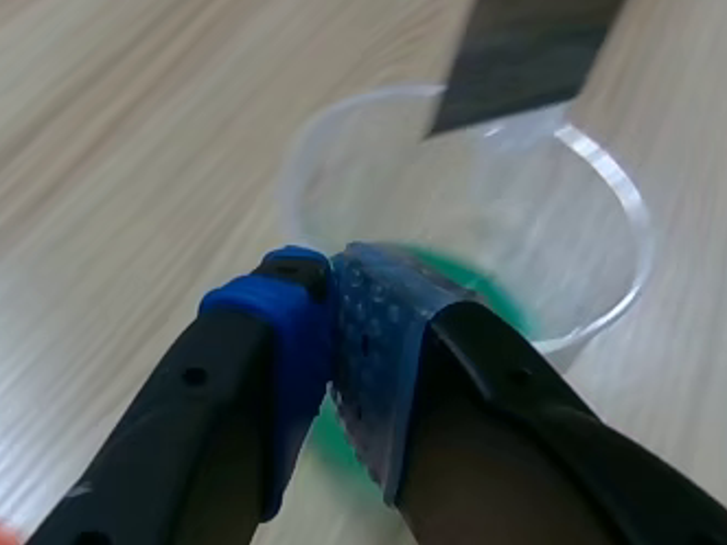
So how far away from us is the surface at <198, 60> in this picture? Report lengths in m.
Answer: 0.385 m
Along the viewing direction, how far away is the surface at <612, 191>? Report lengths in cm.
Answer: 23.9 cm
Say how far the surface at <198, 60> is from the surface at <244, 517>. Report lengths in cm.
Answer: 32.4 cm
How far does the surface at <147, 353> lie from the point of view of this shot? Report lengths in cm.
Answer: 27.8 cm
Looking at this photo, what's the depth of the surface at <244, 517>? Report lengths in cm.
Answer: 9.2 cm
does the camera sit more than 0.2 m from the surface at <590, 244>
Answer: yes
